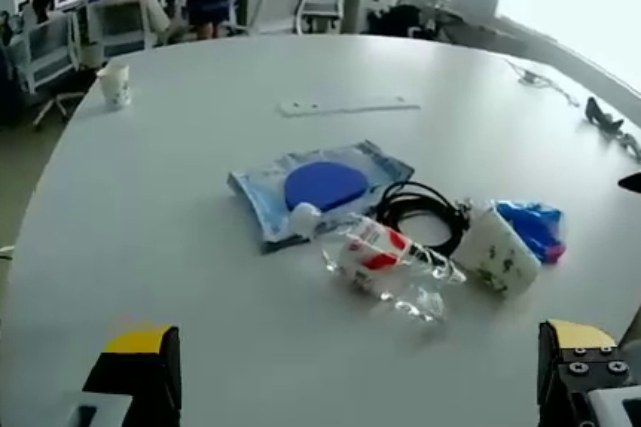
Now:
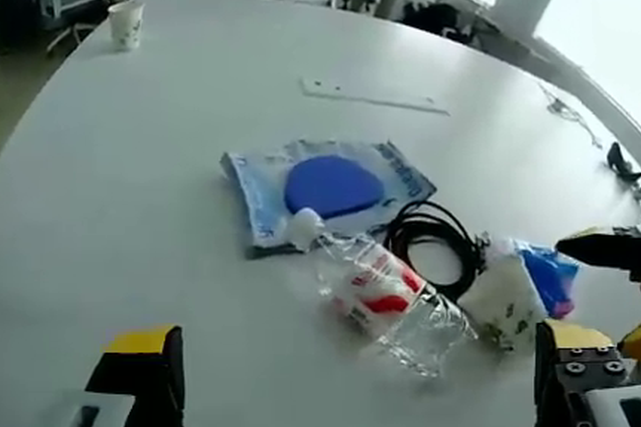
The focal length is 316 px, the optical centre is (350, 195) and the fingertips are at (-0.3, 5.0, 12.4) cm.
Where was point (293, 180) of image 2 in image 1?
[289, 187]
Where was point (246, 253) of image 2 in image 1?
[261, 249]
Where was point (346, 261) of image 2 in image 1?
[341, 236]
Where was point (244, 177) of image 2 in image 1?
[249, 190]
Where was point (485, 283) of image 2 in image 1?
[471, 237]
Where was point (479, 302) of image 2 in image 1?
[466, 253]
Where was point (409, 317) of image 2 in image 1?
[405, 272]
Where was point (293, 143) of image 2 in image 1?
[284, 157]
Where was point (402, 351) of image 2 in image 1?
[403, 303]
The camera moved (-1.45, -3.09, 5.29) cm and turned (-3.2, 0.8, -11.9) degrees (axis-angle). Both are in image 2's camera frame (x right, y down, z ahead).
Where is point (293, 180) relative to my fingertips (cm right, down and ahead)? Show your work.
Match in image 1: (289, 187)
Lens distortion: small
Corrected for the turn = (289, 187) rotated by (3.2, -0.8, 11.9) degrees = (289, 156)
Shift in y = 156 − 180 = -24 px
Pixels from centre = 156 − 195 = -39 px
Depth = (focal length × move down − pixels from centre × move ahead) ÷ shift = (316 × (-3.09) − (-39) × 5.29) ÷ (-24) = (-976.44 − (-206.31)) ÷ (-24) = -770.13 ÷ (-24) = 32.1 cm
Right of the camera = (x − centre x) × depth ÷ focal length = (293 − 350) × 32.1 ÷ 316 = -5.8 cm
Down from the camera = (y − centre y) × depth ÷ focal length = (180 − 195) × 32.1 ÷ 316 = -1.5 cm
Offset = (right, down, depth) − fingertips = (-5.8, -1.5, 32.1) − (-0.3, 5.0, 12.4) = (-5.5, -6.5, 19.7) cm
Between the fingers? no
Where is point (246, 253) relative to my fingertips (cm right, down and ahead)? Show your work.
Match in image 1: (261, 249)
Lens distortion: small
Corrected for the turn = (261, 249) rotated by (3.2, -0.8, 11.9) degrees = (249, 211)
Shift in y = 211 − 253 = -42 px
Pixels from centre = 211 − 195 = 16 px
Depth = (focal length × move down − pixels from centre × move ahead) ÷ shift = (316 × (-3.09) − 16 × 5.29) ÷ (-42) = (-976.44 − 84.64) ÷ (-42) = -1061.08 ÷ (-42) = 25.3 cm
Right of the camera ≈ -8.8 cm
Down from the camera ≈ 4.9 cm
Offset = (right, down, depth) − fingertips = (-8.8, 4.9, 25.3) − (-0.3, 5.0, 12.4) = (-8.5, -0.1, 12.9) cm
Between the fingers? no
